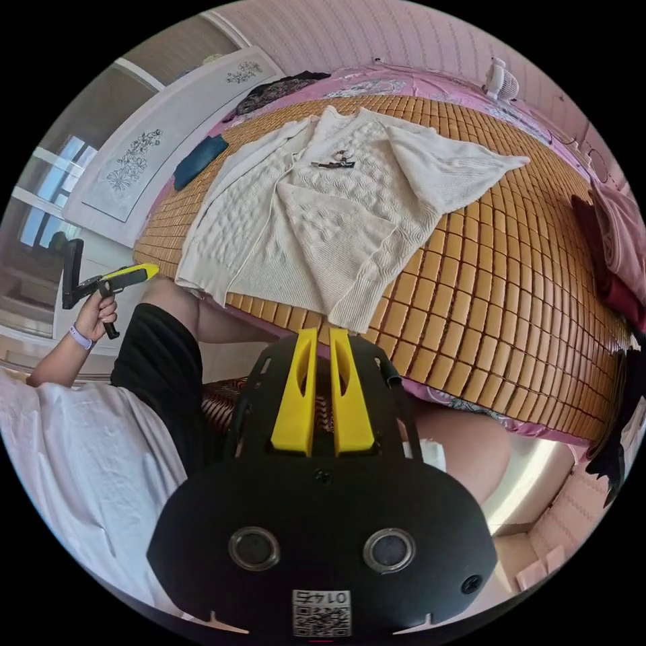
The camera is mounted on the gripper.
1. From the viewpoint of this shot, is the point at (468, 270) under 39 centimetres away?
yes
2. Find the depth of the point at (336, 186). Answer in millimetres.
232 millimetres
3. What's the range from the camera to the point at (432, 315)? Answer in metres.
0.180 metres
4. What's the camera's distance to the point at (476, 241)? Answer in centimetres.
17.2 centimetres
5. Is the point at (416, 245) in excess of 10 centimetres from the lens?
yes
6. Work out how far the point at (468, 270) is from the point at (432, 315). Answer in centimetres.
7.3 centimetres
